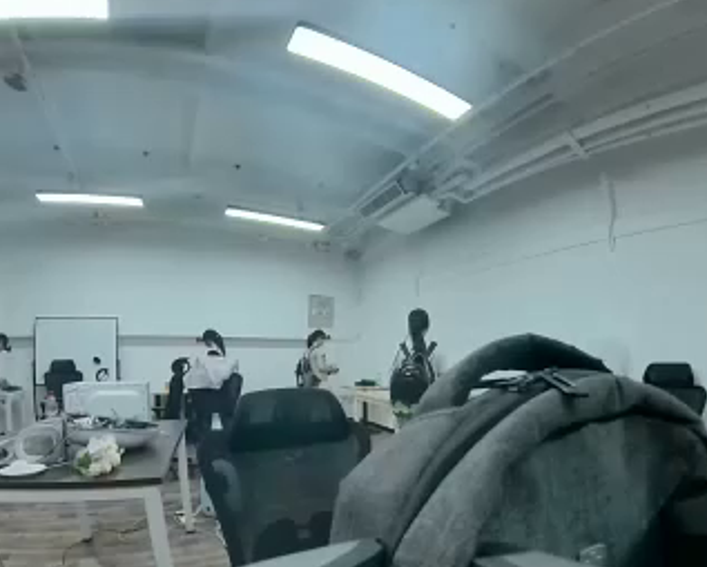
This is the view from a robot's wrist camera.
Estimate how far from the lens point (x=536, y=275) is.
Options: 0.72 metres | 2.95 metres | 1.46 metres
2.95 metres

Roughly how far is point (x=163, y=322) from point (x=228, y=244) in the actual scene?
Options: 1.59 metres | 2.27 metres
1.59 metres

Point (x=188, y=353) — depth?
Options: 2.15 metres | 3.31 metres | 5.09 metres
5.09 metres

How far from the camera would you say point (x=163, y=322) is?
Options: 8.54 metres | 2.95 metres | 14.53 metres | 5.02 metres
5.02 metres

